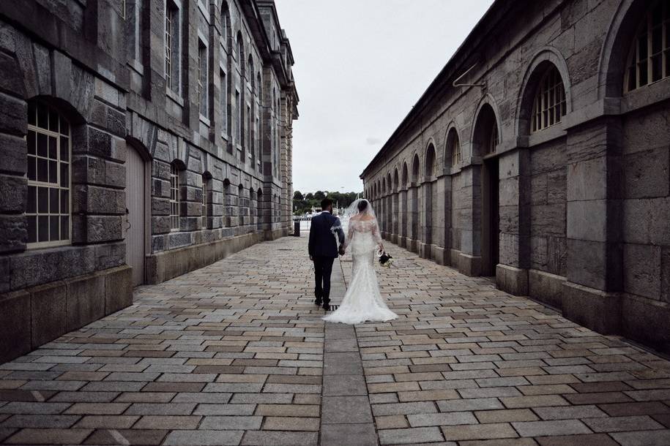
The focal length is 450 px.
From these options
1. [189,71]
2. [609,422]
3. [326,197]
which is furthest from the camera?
[189,71]

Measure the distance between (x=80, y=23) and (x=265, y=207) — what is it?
2160 cm

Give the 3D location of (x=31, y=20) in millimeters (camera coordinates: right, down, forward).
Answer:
(-3540, -2365, 5273)

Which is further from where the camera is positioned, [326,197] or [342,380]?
[326,197]

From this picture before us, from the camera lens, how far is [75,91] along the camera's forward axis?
625 cm

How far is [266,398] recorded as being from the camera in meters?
3.80

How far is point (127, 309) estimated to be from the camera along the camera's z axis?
7477 millimetres

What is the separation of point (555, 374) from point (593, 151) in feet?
10.8

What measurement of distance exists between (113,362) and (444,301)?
5.38 metres

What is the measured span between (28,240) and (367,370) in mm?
4467

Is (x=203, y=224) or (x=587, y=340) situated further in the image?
(x=203, y=224)

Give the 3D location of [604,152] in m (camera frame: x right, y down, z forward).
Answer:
(3.48, -0.91, 5.83)

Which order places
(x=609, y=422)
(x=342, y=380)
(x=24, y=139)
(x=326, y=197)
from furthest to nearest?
(x=326, y=197) → (x=24, y=139) → (x=342, y=380) → (x=609, y=422)

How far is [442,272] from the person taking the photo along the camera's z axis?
12.2 meters

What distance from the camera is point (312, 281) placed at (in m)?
10.7

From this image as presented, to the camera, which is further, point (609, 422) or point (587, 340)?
point (587, 340)

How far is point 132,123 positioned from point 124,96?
4.17ft

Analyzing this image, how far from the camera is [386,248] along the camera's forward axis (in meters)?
21.5

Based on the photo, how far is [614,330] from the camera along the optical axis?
5.73m

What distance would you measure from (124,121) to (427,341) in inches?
244

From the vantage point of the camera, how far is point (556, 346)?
17.3 ft

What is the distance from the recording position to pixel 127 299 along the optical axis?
7688 millimetres

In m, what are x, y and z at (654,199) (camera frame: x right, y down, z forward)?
(3.71, -0.28, 5.24)
